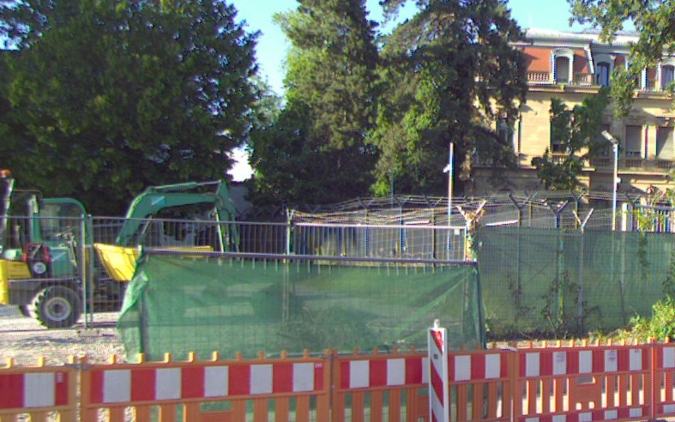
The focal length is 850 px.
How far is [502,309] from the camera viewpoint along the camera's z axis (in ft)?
49.6

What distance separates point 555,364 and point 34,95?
22.5 m

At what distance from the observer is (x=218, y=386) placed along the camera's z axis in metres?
7.53

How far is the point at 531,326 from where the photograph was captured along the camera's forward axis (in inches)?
604

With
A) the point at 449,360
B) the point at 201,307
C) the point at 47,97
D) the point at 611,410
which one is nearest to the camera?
the point at 201,307

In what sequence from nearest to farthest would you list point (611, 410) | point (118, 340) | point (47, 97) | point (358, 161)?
point (611, 410)
point (118, 340)
point (47, 97)
point (358, 161)

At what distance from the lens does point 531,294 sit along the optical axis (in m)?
15.4

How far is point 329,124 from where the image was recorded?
162 ft

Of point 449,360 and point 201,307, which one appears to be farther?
point 449,360

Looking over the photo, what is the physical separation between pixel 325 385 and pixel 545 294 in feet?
27.9

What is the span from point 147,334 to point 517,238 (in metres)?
6.64

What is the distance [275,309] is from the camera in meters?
8.24

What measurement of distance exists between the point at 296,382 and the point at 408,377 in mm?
1164

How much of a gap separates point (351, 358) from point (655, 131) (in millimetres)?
61888

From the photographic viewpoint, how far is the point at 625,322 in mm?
15890

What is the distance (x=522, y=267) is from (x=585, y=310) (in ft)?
5.42

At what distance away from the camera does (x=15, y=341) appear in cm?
1419

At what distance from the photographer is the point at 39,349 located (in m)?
13.7

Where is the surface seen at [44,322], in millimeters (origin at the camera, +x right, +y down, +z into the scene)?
(-5262, 2017, 16784)

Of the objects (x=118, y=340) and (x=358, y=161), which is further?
(x=358, y=161)

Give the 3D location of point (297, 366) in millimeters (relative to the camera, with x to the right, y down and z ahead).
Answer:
(-349, 1363, 7841)

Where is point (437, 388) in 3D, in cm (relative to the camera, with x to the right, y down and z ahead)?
(100, 169, 834)

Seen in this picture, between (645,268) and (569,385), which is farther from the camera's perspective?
(645,268)
